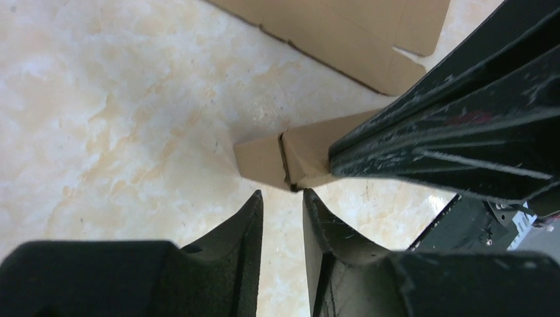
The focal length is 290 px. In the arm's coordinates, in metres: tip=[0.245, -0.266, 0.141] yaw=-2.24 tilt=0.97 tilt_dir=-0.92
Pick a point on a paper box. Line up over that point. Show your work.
Paper box: pixel (282, 160)
Where the gripper would land: (284, 195)
Error right in the picture ~ -0.003 m
Error up in the picture ~ 0.018 m
Picture right, in the arm's axes = (cos(yaw), sin(yaw)) = (cos(-2.24), sin(-2.24)) = (-0.620, -0.784)
Picture up, in the arm's axes = (-sin(yaw), cos(yaw)) = (0.784, -0.620)
Move = error right * picture right + error up * picture up = -0.003 * (-0.620, -0.784) + 0.018 * (0.784, -0.620) = (0.016, -0.009) m
New position = tip + move = (0.245, -0.266) + (0.016, -0.009) = (0.261, -0.275) m
Length of the move = sqrt(0.016**2 + (-0.009)**2) = 0.018 m
Already lined up (within 0.02 m)? 0.018 < 0.02, so yes
